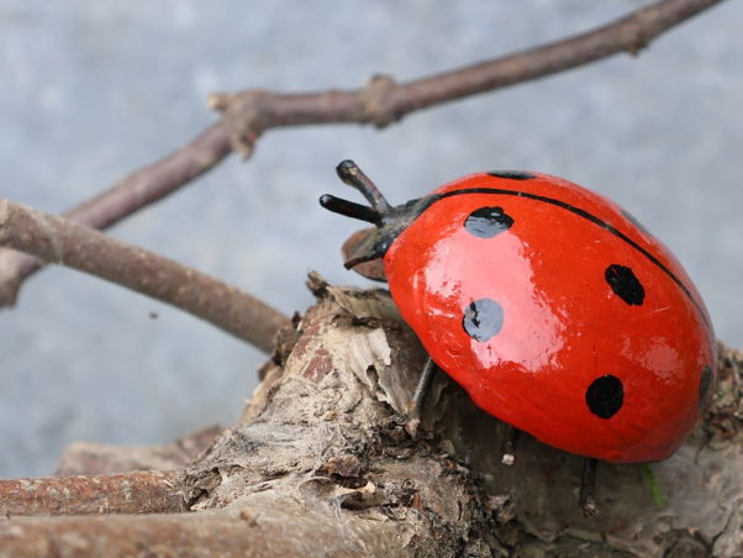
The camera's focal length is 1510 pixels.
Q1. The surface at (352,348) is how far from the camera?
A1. 31.0 cm

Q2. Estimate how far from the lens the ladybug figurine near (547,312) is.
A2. 30.9 cm

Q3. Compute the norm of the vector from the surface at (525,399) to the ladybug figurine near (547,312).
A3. 1.8 cm

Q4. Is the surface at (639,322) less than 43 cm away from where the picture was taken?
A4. yes

